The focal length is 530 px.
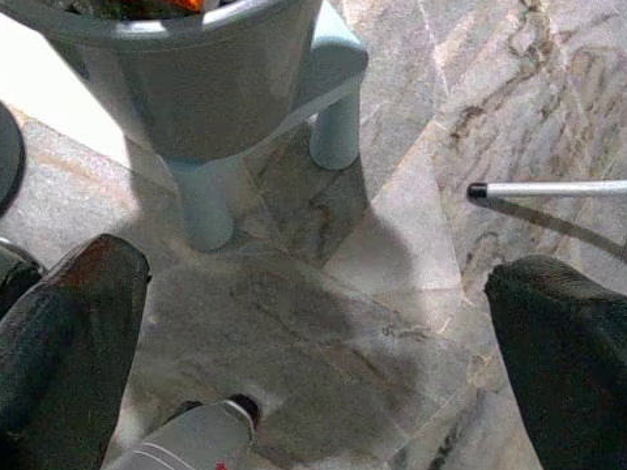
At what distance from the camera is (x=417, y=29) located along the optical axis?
95.4 cm

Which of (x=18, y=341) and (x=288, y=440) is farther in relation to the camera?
(x=288, y=440)

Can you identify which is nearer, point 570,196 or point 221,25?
point 221,25

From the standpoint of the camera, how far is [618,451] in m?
0.07

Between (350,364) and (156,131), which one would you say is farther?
(350,364)

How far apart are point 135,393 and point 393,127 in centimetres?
61.2

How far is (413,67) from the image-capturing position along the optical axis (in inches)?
37.01

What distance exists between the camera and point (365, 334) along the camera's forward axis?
33.43 inches

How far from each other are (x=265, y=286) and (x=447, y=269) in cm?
30.0

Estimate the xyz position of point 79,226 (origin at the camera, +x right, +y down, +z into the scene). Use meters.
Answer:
(-0.384, -0.013, 0.842)

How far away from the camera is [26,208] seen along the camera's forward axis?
0.84 metres

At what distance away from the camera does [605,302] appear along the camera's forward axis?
0.07 metres

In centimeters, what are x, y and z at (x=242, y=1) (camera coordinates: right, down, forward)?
(-4.6, -15.2, 34.6)

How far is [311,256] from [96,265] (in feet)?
2.58

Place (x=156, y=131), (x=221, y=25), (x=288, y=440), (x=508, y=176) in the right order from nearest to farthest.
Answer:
(x=221, y=25) < (x=156, y=131) < (x=288, y=440) < (x=508, y=176)

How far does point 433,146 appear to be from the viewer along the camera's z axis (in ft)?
3.00

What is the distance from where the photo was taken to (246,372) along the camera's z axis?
0.82 metres

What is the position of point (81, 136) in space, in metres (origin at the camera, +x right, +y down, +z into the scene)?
(-0.389, -0.165, 0.867)

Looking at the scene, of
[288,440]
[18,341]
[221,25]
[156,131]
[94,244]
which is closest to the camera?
[18,341]

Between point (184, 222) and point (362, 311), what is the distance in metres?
0.32

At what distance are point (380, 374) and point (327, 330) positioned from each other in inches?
4.28

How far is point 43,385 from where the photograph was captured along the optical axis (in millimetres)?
58

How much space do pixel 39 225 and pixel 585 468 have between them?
35.73 inches
